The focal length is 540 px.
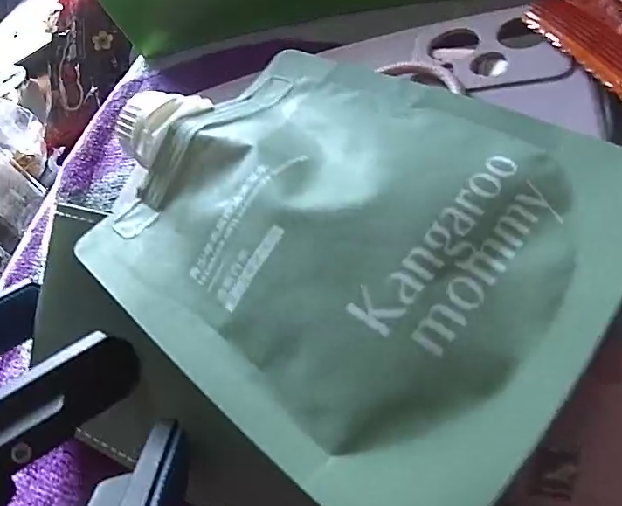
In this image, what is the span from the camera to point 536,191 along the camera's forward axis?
0.101 metres

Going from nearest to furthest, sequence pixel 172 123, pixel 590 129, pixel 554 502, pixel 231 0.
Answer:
pixel 554 502, pixel 590 129, pixel 172 123, pixel 231 0

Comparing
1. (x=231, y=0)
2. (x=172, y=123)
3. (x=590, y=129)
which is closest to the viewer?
(x=590, y=129)

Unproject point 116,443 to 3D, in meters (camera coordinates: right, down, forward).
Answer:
(-0.051, 0.050, 0.129)

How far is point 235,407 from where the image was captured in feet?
0.321

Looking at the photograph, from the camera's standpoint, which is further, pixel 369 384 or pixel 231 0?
pixel 231 0

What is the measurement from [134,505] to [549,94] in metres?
0.126

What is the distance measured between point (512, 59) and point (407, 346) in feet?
0.286

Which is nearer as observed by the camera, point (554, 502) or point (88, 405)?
point (554, 502)

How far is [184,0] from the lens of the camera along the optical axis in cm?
25.1

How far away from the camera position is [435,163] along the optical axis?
110 mm

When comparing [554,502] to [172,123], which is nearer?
[554,502]

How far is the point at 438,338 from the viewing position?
0.299 feet

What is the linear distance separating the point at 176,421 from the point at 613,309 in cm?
9.2

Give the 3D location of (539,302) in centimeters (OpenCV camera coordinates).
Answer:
(4.1, 0.8, 9.0)

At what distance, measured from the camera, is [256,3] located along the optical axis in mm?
245

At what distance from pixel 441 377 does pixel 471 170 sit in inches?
1.72

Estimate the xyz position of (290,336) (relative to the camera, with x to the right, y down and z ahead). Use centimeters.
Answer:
(-0.4, 1.6, 10.1)

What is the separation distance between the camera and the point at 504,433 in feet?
0.264

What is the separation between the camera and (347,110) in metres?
0.130

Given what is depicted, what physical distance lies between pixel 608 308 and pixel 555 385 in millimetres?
18

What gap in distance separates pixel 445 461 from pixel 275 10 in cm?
22.9

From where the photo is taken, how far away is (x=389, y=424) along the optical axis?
8.8 centimetres
